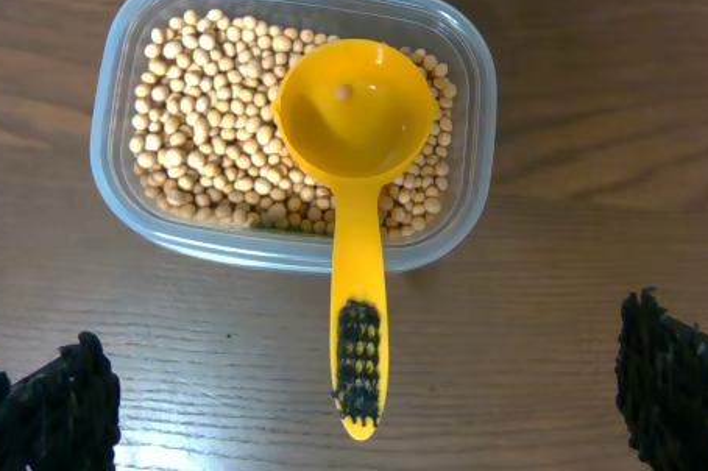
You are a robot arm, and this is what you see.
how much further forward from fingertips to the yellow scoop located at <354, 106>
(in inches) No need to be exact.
6

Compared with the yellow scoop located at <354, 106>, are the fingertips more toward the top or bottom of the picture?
bottom

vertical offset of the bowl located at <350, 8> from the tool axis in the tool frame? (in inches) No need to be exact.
2 up

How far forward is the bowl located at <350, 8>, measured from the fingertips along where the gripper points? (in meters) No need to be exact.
0.16

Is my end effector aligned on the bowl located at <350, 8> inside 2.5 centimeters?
nope

